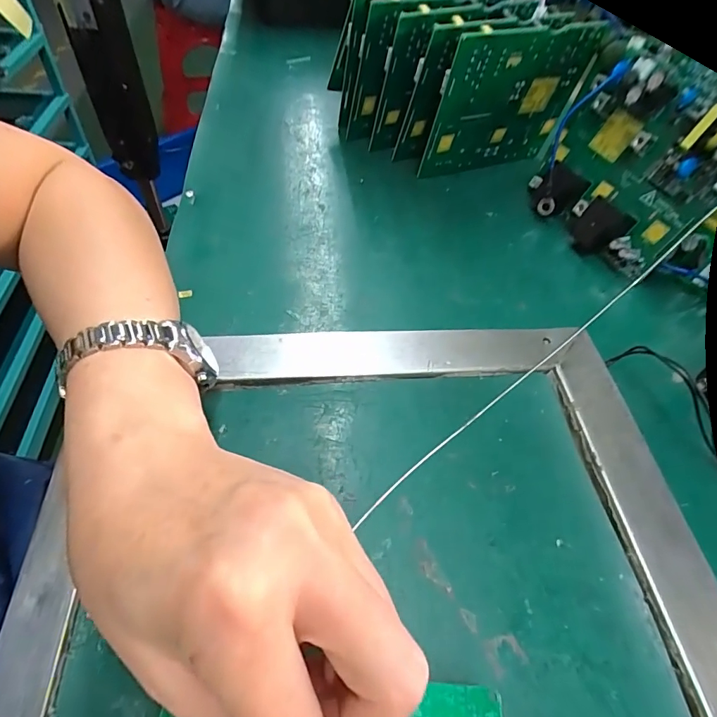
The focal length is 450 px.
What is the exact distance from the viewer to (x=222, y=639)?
101 mm

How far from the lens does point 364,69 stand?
0.376m

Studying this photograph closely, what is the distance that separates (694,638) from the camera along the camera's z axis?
0.614 ft

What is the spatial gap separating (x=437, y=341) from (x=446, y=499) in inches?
3.65

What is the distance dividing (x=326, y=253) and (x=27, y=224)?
0.571 ft

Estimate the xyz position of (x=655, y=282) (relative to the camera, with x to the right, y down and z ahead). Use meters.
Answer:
(0.217, -0.056, 0.333)

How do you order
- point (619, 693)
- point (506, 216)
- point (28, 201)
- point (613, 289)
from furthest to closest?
1. point (506, 216)
2. point (613, 289)
3. point (28, 201)
4. point (619, 693)

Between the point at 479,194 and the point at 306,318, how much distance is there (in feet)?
0.686

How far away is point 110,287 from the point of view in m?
0.260

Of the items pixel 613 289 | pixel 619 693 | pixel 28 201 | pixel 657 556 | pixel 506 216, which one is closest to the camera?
pixel 619 693

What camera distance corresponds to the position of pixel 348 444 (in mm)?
238

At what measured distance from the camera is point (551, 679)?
0.182 m

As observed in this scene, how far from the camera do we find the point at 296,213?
351mm

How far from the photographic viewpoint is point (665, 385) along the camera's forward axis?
0.273 metres

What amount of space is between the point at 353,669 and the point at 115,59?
2.354 ft

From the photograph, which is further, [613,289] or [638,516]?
[613,289]

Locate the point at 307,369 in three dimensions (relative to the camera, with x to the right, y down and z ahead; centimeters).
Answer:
(-2.9, 0.6, 25.7)

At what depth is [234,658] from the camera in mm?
101

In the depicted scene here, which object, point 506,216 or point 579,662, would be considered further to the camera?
point 506,216

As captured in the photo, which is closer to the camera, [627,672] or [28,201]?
[627,672]

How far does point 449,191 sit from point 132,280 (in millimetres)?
261

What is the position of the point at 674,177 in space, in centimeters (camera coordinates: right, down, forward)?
(21.1, -12.1, 30.4)

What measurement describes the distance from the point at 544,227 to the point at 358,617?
1.121 ft
